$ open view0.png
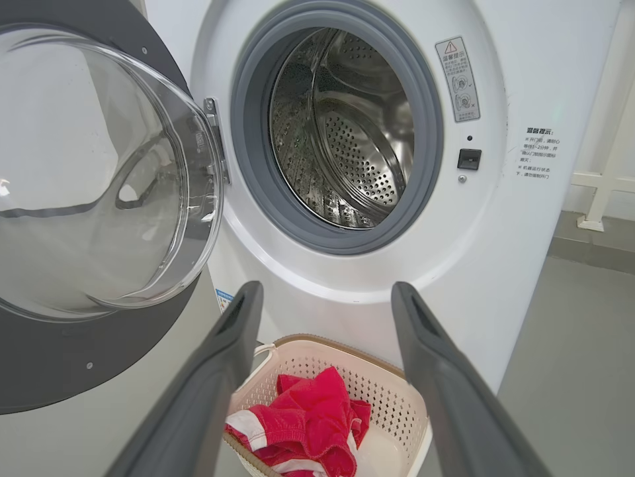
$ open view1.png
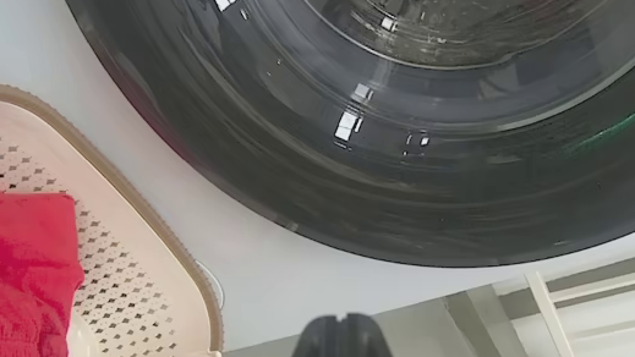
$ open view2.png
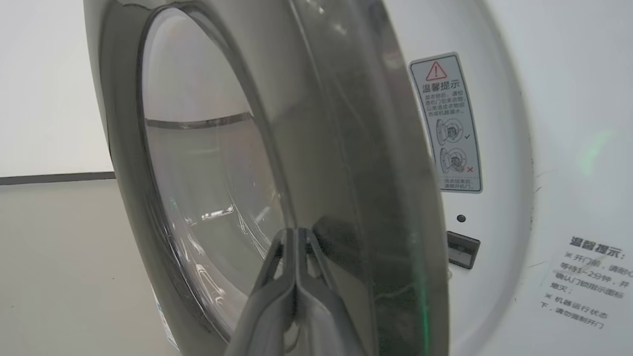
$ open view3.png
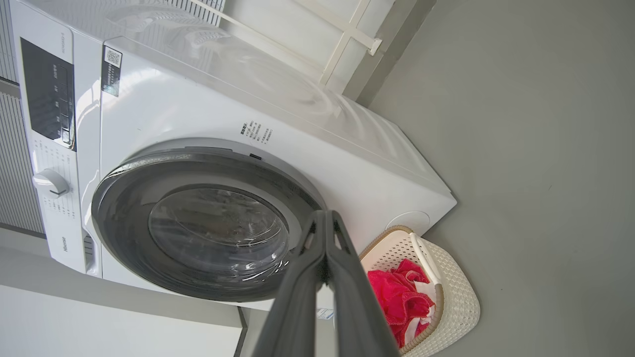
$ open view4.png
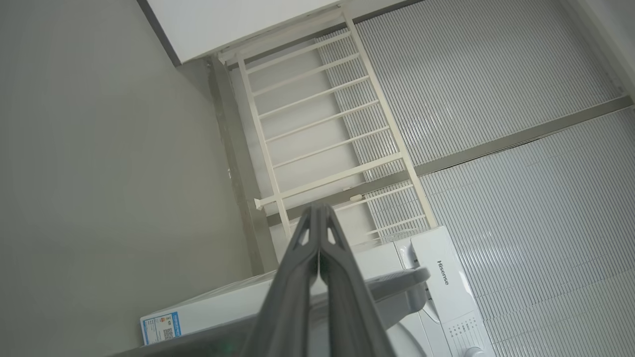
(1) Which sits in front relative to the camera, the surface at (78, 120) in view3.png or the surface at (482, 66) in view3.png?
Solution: It's the surface at (78, 120) in view3.png.
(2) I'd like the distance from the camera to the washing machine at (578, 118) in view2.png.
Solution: Approximately 14.4 centimeters.
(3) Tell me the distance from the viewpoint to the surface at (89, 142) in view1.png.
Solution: About 48.8 centimeters.
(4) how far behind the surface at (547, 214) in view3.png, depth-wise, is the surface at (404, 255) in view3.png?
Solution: Roughly 18.3 centimeters.
